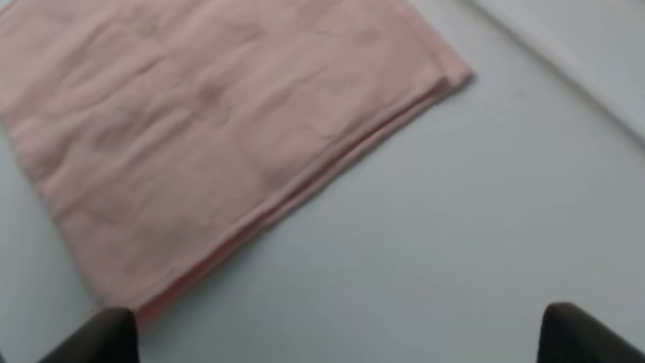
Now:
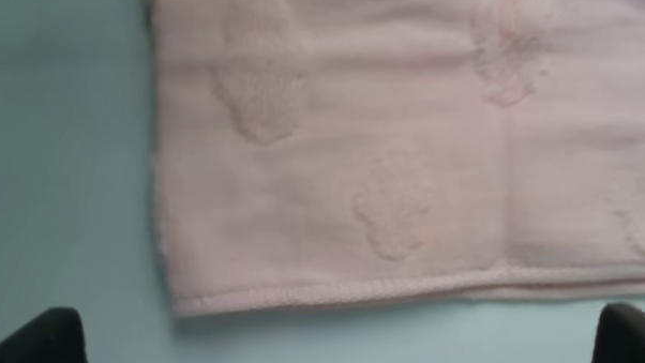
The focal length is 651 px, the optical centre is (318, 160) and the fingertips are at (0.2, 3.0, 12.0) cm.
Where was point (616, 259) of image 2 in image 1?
[319, 150]
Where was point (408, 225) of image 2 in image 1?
[207, 205]
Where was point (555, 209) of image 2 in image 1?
[276, 147]
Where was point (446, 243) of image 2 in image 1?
[233, 201]
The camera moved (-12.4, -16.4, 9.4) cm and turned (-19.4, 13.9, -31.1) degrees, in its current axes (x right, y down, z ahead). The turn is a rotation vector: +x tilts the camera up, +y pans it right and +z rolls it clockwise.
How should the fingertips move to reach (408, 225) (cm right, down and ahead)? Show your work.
In image 1: (207, 205)
Lens distortion: small
Corrected for the turn = (207, 205) rotated by (19.4, -13.9, 31.1) degrees = (85, -135)
Disparity in y = -135 - 225 = -360 px
Pixels from centre = -135 - 160 = -295 px
Depth = (focal length · move down - pixels from centre · move ahead) / disparity = (651 · (-16.4) - (-295) · 9.4) / (-360) = (-10676.4 - (-2773)) / (-360) = -7903.4 / (-360) = 22.0 cm
Right of the camera = (x - centre x) · depth / focal length = (408 - 318) · 22.0 / 651 = 3.0 cm
Down from the camera = (y - centre y) · depth / focal length = (225 - 160) · 22.0 / 651 = 2.2 cm
Offset = (right, down, depth) - fingertips = (3.0, 2.2, 22.0) - (0.2, 3.0, 12.0) = (2.8, -0.8, 10.0) cm
Would closing now pinch that exact spot? no
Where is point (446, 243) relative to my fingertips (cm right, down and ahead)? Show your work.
In image 1: (233, 201)
Lens distortion: small
Corrected for the turn = (233, 201) rotated by (19.4, -13.9, 31.1) degrees = (115, -122)
Disparity in y = -122 - 243 = -365 px
Pixels from centre = -122 - 160 = -282 px
Depth = (focal length · move down - pixels from centre · move ahead) / disparity = (651 · (-16.4) - (-282) · 9.4) / (-365) = (-10676.4 - (-2650.8)) / (-365) = -8025.6 / (-365) = 22.0 cm
Right of the camera = (x - centre x) · depth / focal length = (446 - 318) · 22.0 / 651 = 4.3 cm
Down from the camera = (y - centre y) · depth / focal length = (243 - 160) · 22.0 / 651 = 2.8 cm
Offset = (right, down, depth) - fingertips = (4.3, 2.8, 22.0) - (0.2, 3.0, 12.0) = (4.1, -0.2, 10.0) cm
Would closing now pinch that exact spot? no
